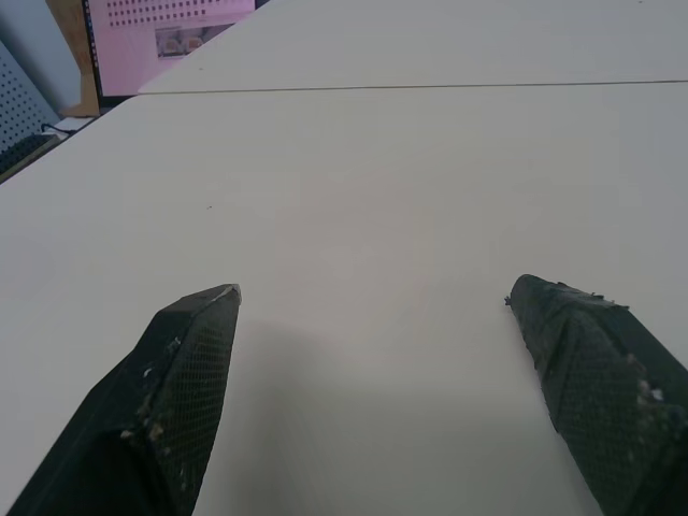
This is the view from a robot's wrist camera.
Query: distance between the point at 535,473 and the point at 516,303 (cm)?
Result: Approx. 4 centimeters
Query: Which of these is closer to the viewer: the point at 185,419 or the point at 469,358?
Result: The point at 185,419
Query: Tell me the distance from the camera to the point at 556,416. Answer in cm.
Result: Approx. 8 centimeters
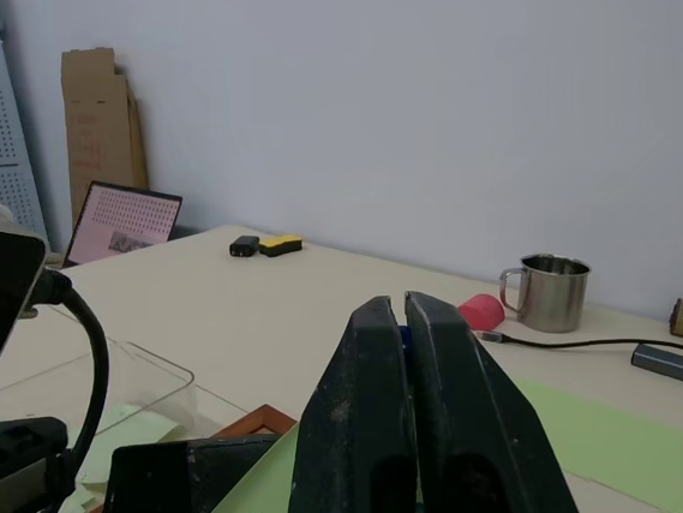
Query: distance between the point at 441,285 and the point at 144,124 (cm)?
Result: Approx. 76 centimeters
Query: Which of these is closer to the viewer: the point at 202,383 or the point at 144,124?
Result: The point at 202,383
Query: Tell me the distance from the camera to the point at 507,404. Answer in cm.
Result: Approx. 7 centimeters
